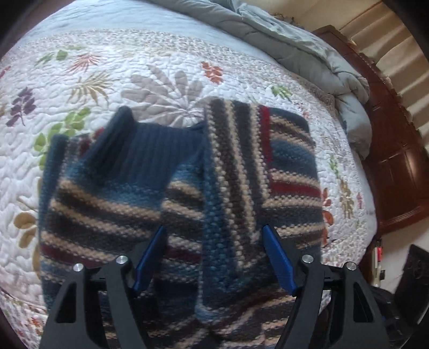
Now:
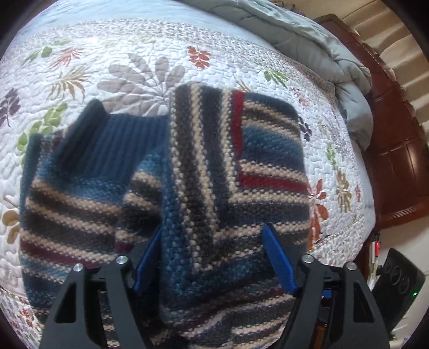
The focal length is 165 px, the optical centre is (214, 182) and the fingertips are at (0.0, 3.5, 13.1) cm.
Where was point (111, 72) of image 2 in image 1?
[134, 82]
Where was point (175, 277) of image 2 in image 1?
[219, 276]
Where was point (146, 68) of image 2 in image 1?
[167, 81]
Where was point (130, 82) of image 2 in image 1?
[154, 93]
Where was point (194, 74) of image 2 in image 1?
[211, 89]
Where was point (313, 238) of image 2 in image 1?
[320, 242]
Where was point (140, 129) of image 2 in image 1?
[170, 139]
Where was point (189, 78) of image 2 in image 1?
[207, 93]
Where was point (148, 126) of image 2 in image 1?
[178, 137]
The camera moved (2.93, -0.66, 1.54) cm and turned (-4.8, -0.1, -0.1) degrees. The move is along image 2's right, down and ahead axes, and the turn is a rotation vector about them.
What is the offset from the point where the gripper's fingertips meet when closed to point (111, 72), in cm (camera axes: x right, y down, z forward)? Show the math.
Same point in image 1: (134, 82)
Lens distortion: too large to triangulate
Estimated depth ~ 17.0 cm
Right of the camera ~ -15.4 cm
Down from the camera ~ -16.5 cm
Offset = (right, down, depth) - fingertips = (-15.4, -16.5, 17.0) - (0.0, 3.5, 13.1) = (-15.4, -20.0, 3.9) cm
If I closed now, would that point be between the fingertips? no
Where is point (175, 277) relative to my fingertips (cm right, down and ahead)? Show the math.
Same point in image 1: (219, 276)
Lens distortion: too large to triangulate
Estimated depth ~ 8.9 cm
Right of the camera ~ -2.5 cm
Down from the camera ~ 6.0 cm
Offset = (right, down, depth) - fingertips = (-2.5, 6.0, 8.9) - (0.0, 3.5, 13.1) = (-2.5, 2.5, -4.2) cm
If I closed now, would that point be between the fingertips? maybe
